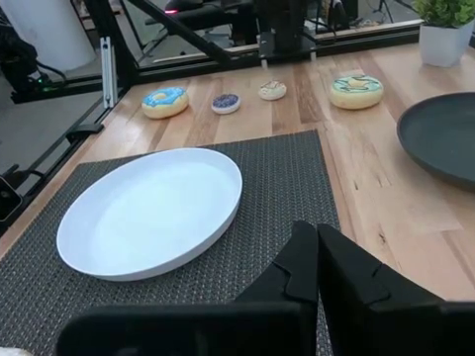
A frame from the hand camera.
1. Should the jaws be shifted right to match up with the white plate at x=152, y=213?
no
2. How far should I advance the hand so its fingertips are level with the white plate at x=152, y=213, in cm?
approximately 22.6 cm
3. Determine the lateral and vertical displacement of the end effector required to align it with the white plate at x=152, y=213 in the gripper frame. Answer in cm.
left by 15.8 cm and down by 10.4 cm
